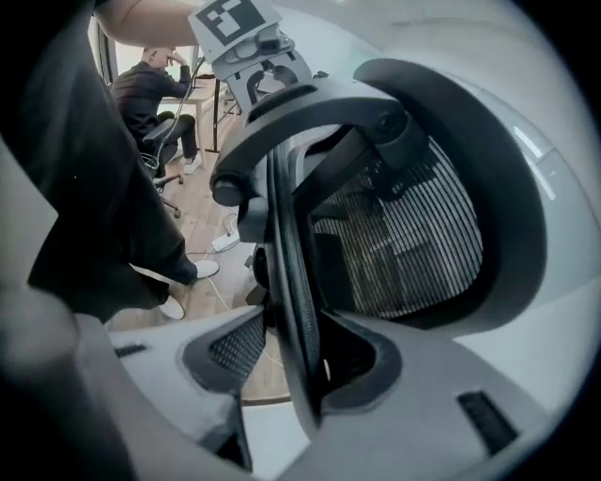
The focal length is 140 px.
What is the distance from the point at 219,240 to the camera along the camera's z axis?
1.031 m

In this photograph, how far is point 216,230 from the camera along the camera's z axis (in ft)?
3.485

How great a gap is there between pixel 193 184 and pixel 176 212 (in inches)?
14.21

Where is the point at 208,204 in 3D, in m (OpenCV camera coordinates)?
(-0.818, -0.307, 1.118)

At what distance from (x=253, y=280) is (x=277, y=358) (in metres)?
0.599

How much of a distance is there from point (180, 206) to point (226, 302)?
0.912 m

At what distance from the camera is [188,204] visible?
1.037 meters

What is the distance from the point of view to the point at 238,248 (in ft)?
3.533

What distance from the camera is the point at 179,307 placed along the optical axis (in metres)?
0.703

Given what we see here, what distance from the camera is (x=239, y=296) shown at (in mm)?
925

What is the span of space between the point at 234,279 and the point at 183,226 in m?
0.610

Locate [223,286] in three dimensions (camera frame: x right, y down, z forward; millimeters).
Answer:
(-548, 338, 914)

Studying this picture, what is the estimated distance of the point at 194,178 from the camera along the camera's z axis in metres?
1.141

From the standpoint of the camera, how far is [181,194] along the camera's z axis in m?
1.036

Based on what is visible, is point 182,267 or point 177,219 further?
point 177,219
